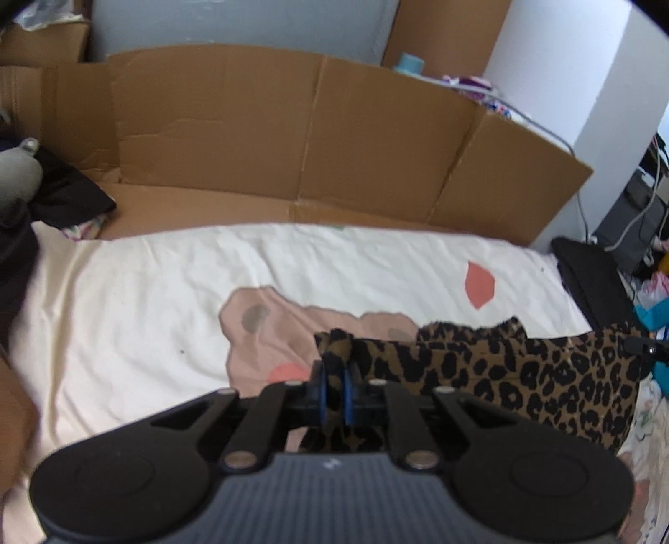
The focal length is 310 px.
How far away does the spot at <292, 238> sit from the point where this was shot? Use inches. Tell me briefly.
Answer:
In this image, the depth of the spot at <292, 238> is roughly 15.0 in.
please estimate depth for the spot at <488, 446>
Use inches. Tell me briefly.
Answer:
In this image, the depth of the spot at <488, 446> is roughly 2.2 in.
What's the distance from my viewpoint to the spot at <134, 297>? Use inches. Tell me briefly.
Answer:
The camera is separated from the spot at <134, 297> by 10.6 in.
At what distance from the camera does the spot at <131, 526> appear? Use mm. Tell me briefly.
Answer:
In this image, the depth of the spot at <131, 526> is roughly 33 mm.
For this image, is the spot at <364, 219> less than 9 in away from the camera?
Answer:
nope
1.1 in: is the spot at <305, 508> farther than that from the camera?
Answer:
yep
